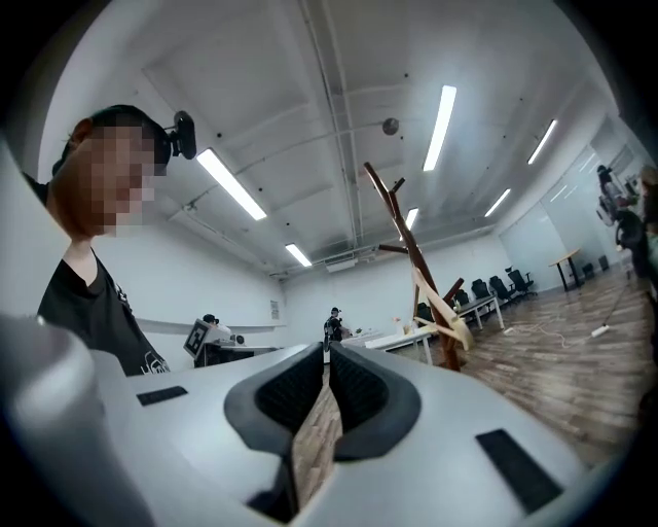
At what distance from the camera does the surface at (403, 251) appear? 16.7 inches from the camera.
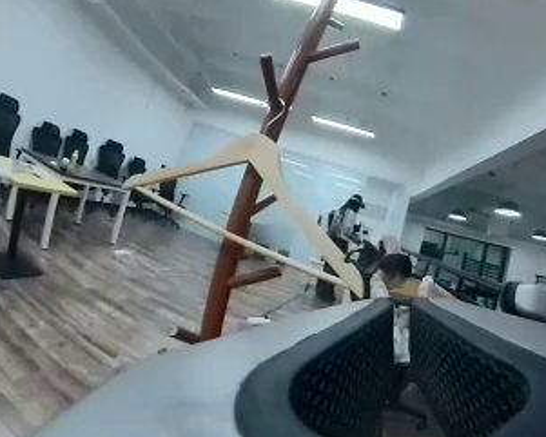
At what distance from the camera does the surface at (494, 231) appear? 175.7 inches from the camera.
